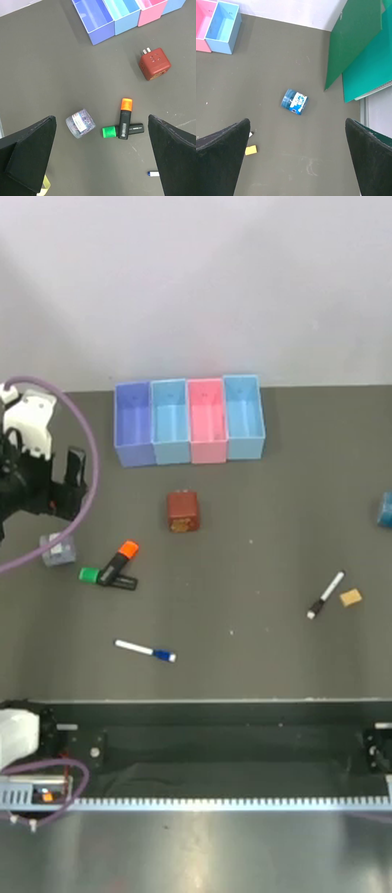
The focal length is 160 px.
Q: How far away from the viewer does point (265, 35) sit in inches? Round it. Tell me briefly.
A: Close to 25 inches.
Q: How far away does point (391, 96) sit from the point where this was shot in inches? Round it. Tell me briefly.
A: I'd estimate 19 inches.
Q: Does the blue tape roll at pixel (294, 101) or point (199, 155) sit farther from the camera? Tell me briefly.
A: The blue tape roll at pixel (294, 101).
Q: Is point (279, 18) nearer to the camera than point (374, 122), or the other way round? Tell me briefly.
A: Point (374, 122), it seems.
Q: Distance from camera: which is greater, point (343, 37) or point (319, 36)? Tell me briefly.
A: My answer is point (319, 36).
Q: Could you work out the distance between the blue tape roll at pixel (294, 101) and point (279, 18) in inches? Round it. Tell me briefly.
A: Around 15 inches, point to point.
